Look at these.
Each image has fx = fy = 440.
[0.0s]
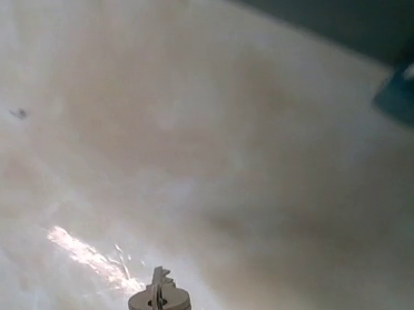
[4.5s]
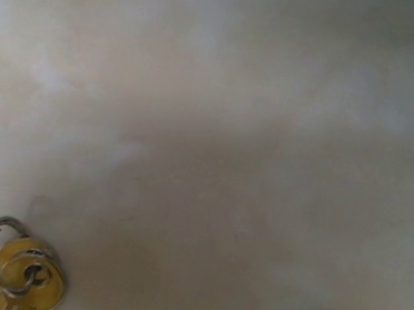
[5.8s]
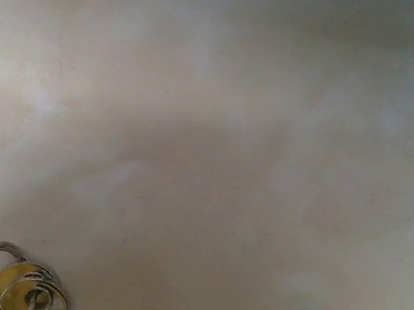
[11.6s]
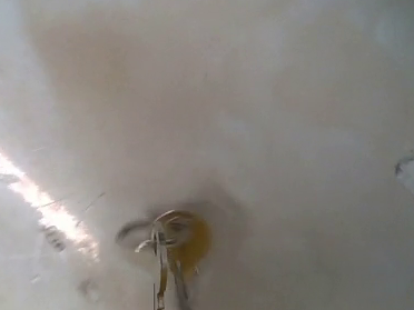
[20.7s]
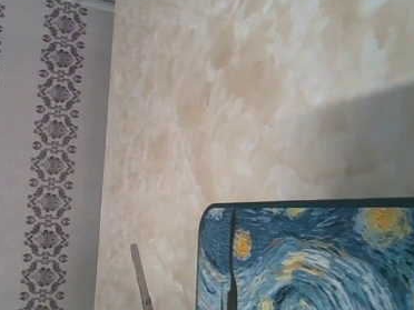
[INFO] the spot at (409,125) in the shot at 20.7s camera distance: 0.209 meters
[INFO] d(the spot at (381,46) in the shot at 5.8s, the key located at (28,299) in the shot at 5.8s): 0.088 meters
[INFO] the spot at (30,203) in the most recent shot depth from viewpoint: 0.668 meters
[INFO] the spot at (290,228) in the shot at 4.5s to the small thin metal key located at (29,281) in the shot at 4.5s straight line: 0.057 meters
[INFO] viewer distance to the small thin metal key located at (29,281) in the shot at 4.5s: 0.090 meters
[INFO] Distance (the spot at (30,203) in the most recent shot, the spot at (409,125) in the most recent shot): 0.597 meters
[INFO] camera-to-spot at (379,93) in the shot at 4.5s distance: 0.090 meters
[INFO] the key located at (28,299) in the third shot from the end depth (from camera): 0.087 meters
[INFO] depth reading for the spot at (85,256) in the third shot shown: 0.088 meters
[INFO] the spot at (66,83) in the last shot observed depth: 0.714 meters
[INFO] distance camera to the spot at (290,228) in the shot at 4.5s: 0.092 meters
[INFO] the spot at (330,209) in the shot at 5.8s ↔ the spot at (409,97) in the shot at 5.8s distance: 0.027 meters
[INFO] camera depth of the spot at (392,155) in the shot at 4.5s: 0.092 meters
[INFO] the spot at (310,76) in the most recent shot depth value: 0.271 meters
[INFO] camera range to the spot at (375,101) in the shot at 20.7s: 0.227 meters
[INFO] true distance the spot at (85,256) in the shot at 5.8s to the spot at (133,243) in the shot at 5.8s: 0.011 meters
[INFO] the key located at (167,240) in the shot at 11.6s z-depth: 0.106 meters
